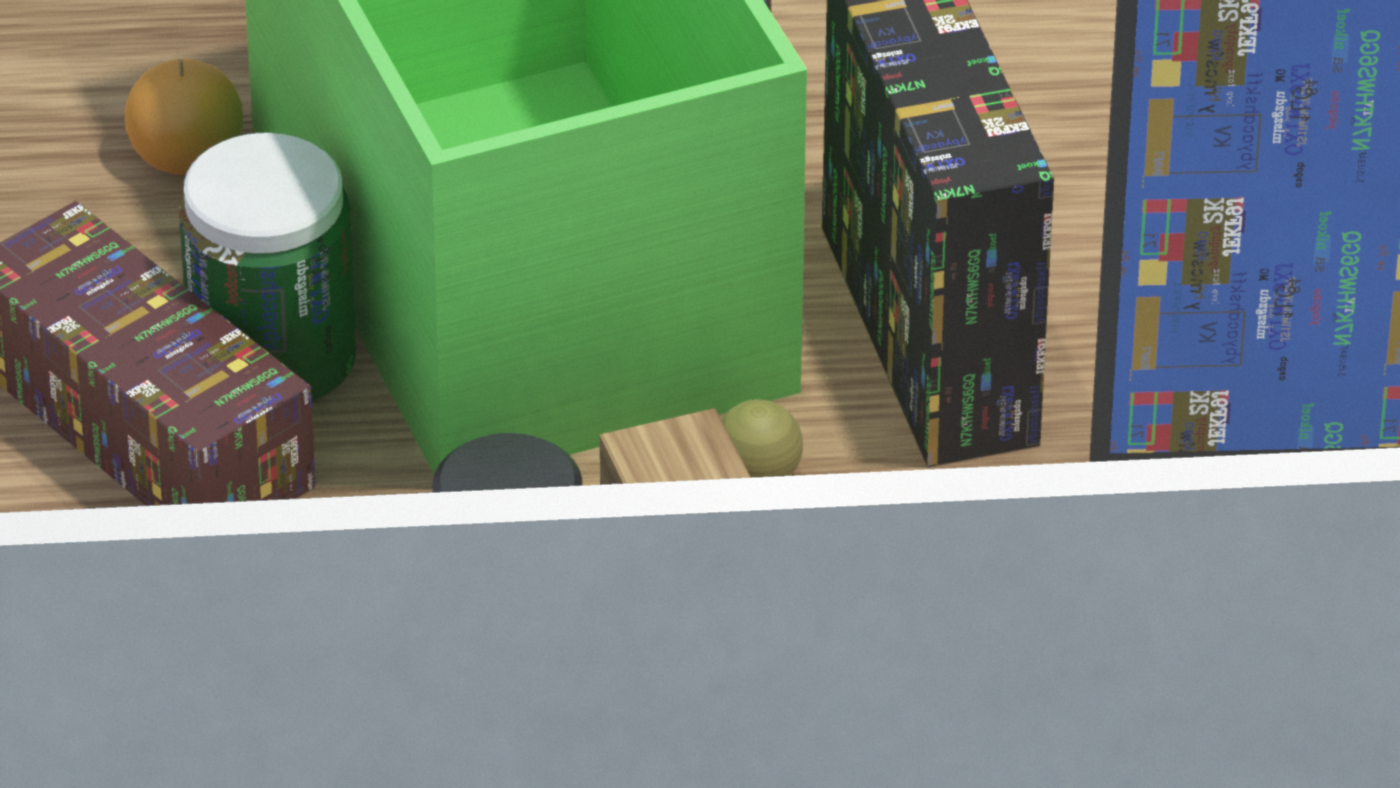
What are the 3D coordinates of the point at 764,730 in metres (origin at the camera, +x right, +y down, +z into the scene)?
(0.029, 0.150, 2.930)

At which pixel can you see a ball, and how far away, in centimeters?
(765, 438), 336.6 centimeters

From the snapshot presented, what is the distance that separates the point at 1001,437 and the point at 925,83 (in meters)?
0.194

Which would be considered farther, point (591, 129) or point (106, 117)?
point (106, 117)

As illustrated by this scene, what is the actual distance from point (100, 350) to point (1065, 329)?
1.688 ft

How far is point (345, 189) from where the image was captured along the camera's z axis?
11.257 ft

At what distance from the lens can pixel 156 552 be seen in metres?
2.830

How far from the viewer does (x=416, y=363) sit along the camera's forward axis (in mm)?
3381

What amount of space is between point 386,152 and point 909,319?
0.285m

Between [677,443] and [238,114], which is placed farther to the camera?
[238,114]

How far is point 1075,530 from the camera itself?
286.0 cm

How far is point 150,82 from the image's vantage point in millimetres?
3551

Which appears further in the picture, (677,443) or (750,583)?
(677,443)

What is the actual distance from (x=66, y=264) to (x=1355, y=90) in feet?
2.338

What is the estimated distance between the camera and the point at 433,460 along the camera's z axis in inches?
133.83

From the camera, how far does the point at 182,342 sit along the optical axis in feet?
11.066

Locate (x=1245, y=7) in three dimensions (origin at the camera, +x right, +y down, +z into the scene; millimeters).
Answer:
(254, -180, 3071)

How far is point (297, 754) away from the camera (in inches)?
114.92
